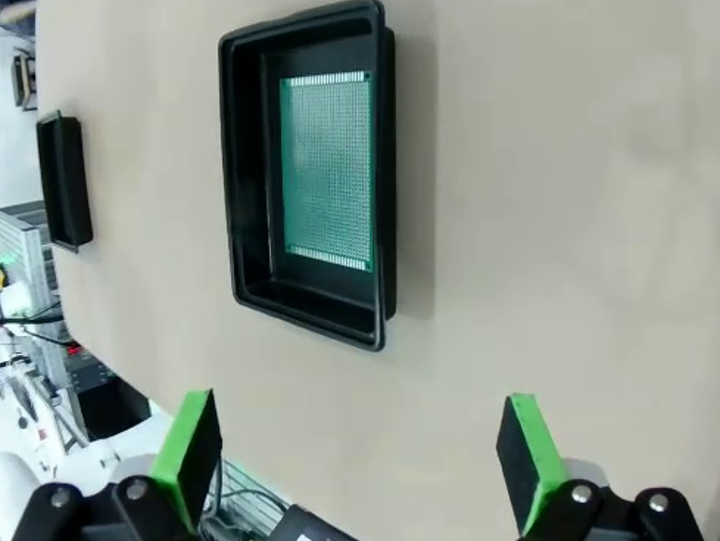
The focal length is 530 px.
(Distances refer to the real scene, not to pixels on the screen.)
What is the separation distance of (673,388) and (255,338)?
1.040 ft

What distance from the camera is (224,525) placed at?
825mm

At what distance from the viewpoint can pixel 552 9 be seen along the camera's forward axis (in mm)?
212

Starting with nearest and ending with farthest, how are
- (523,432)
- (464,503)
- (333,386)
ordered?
(523,432)
(464,503)
(333,386)

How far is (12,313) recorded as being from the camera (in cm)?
156.0

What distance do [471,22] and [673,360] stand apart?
190mm

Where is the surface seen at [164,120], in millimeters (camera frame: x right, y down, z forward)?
(-183, -140, 455)

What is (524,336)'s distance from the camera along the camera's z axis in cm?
26.3

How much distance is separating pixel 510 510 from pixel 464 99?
24.0cm

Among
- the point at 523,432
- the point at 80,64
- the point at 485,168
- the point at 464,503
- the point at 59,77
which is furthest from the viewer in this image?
the point at 59,77

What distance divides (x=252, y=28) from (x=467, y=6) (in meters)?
0.139

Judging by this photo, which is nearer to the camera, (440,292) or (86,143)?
(440,292)

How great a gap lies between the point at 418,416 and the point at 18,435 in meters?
3.231

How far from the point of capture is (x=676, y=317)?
0.207m

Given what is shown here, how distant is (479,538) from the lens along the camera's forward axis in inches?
12.32

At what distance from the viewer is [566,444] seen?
258 millimetres

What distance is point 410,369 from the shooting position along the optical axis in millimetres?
322

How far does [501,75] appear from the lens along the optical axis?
23.9 centimetres

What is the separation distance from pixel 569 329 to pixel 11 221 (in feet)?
6.872

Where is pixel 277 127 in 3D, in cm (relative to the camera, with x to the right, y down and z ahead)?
(-5.7, -9.8, 35.0)

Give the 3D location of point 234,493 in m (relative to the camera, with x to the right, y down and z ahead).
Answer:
(-0.206, 0.369, 0.804)

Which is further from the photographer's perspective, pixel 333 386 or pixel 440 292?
pixel 333 386

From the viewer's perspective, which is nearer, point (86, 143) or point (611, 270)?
point (611, 270)
